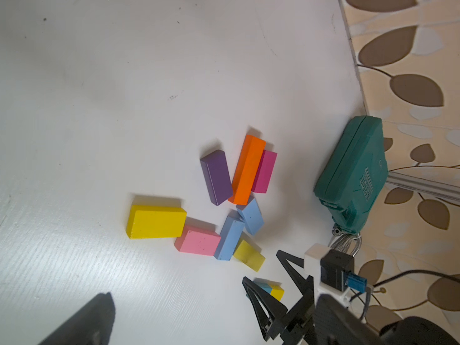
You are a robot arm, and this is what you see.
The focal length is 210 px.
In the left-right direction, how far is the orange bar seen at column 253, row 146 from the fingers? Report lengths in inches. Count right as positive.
+2

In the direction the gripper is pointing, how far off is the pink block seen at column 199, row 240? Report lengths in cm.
15

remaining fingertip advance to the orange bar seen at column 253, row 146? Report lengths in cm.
21

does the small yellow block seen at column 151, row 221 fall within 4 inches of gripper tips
Nope.

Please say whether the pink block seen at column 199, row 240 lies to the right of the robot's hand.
Nope.

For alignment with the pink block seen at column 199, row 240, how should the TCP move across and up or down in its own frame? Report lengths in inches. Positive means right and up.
(-1, -4)

